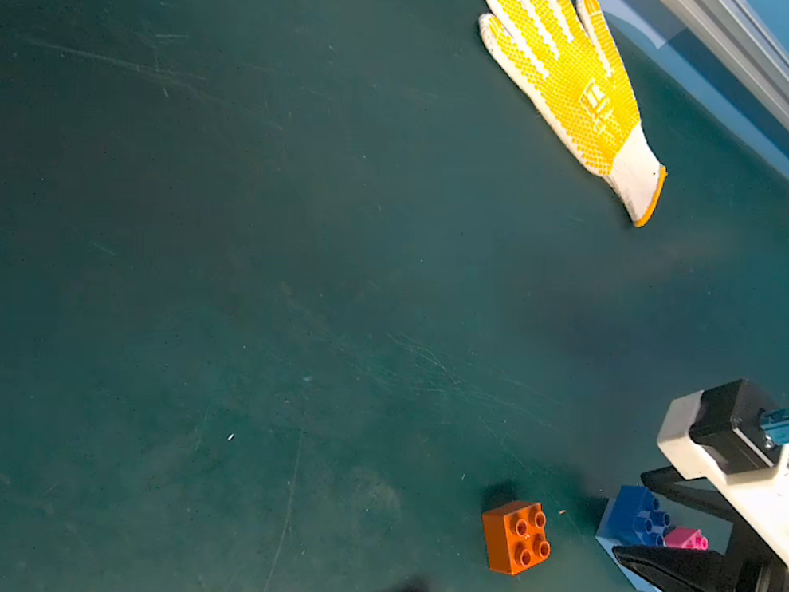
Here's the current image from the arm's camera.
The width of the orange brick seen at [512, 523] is 4 cm.
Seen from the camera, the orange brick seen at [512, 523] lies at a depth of 30 cm.
